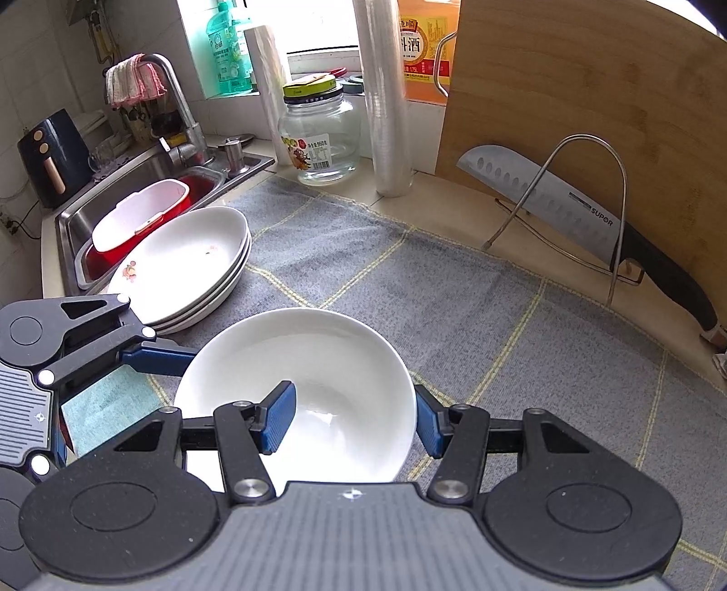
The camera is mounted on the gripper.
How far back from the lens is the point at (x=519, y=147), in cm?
Roughly 25.7 centimeters from the viewpoint.

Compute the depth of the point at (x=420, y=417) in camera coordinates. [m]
Roughly 0.116 meters from the viewpoint.

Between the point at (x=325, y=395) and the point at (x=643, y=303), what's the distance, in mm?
Roughly 327 millimeters in a straight line.

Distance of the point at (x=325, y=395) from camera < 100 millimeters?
No.

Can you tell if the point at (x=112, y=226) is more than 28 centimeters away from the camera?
Yes.

